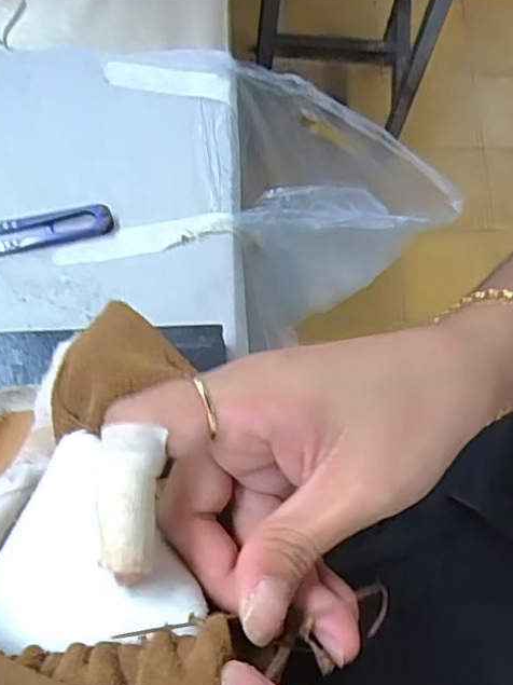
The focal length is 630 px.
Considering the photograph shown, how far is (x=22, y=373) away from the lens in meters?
0.348

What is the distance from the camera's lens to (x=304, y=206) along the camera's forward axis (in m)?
0.469

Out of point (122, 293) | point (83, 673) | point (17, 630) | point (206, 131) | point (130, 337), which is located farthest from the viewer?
point (206, 131)

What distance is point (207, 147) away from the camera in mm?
453

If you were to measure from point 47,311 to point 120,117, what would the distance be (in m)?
0.149

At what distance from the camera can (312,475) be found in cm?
18.0

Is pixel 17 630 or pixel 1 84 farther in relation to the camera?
pixel 1 84

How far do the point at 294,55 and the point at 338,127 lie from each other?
0.878m

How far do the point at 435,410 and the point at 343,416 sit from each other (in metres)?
0.029

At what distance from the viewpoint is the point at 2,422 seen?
30.8 centimetres

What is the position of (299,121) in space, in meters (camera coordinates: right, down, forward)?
(0.031, -0.163, 0.549)

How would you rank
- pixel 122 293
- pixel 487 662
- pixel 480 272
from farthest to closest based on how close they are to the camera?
pixel 480 272
pixel 122 293
pixel 487 662

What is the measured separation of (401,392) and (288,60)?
130.6 cm

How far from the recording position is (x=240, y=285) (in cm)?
41.6

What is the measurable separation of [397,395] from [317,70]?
4.401 feet

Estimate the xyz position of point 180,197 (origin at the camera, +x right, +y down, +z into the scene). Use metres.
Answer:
(-0.050, -0.086, 0.431)

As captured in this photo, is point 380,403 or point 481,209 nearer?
point 380,403

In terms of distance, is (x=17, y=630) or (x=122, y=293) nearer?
(x=17, y=630)

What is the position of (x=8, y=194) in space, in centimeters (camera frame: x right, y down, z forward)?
(-16.2, -9.0, 42.7)

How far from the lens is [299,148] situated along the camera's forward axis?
1.894 feet

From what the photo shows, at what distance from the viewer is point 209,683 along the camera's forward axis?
139mm

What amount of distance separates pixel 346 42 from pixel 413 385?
132.1cm

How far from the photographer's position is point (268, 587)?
16.3 centimetres
